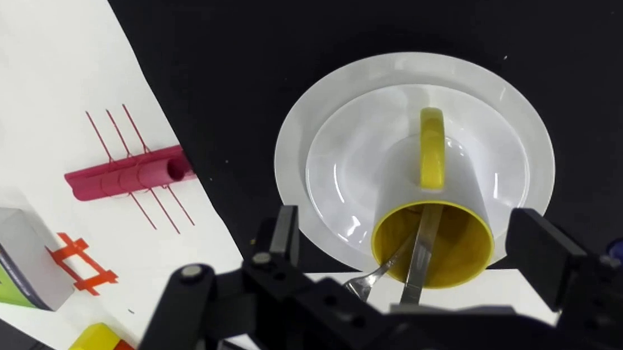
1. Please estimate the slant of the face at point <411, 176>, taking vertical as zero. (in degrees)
1°
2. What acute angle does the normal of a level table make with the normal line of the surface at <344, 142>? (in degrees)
20°
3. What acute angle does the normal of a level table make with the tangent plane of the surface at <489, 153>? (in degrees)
74°
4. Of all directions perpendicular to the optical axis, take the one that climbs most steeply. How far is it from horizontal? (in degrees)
38°
